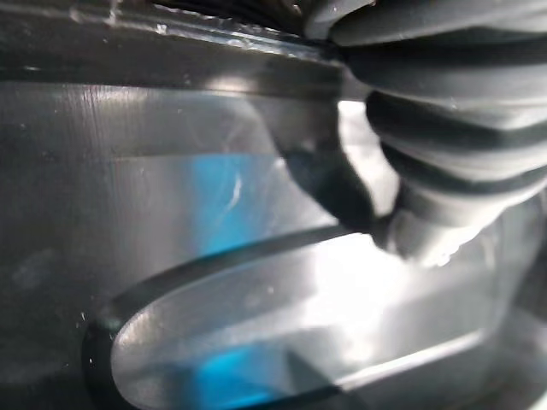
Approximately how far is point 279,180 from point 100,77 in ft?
0.17

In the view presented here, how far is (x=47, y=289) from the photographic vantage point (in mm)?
69

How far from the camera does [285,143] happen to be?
82 millimetres

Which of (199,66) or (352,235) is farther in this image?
(352,235)

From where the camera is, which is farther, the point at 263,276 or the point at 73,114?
the point at 263,276

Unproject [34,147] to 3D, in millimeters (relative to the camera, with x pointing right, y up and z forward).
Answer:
(-59, 15, 61)

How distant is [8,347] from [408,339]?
0.15 metres

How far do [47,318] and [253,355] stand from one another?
6.6cm

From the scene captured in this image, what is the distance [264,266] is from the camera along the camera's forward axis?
90mm

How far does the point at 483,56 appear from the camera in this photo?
42 mm

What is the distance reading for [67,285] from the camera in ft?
0.23

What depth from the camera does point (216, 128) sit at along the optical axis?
2.92 inches

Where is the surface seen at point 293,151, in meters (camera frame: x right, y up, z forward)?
(0.004, 0.020, 0.084)

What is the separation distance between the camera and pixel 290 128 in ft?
0.27

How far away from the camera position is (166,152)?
0.07 meters

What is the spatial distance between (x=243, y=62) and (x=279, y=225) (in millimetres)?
49

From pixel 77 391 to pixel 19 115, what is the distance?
80 mm

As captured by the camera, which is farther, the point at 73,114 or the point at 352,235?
the point at 352,235

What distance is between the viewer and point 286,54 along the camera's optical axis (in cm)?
6.3

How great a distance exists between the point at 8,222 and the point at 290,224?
75mm

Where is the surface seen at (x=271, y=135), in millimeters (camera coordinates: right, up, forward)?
(-3, 24, 80)
